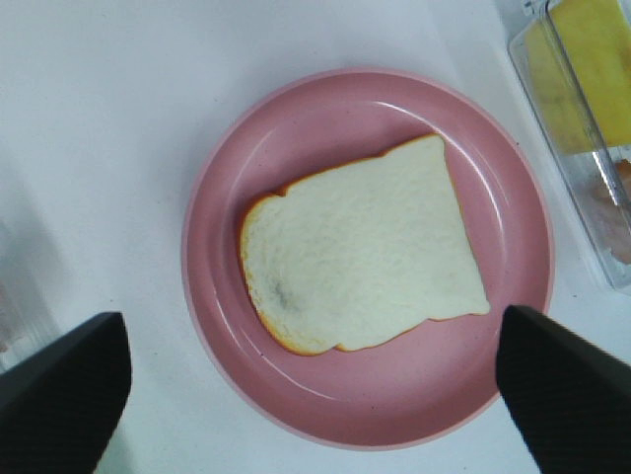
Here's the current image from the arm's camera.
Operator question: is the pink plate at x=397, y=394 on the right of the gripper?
Yes
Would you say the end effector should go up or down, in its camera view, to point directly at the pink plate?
Down
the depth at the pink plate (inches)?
Roughly 11.5 inches
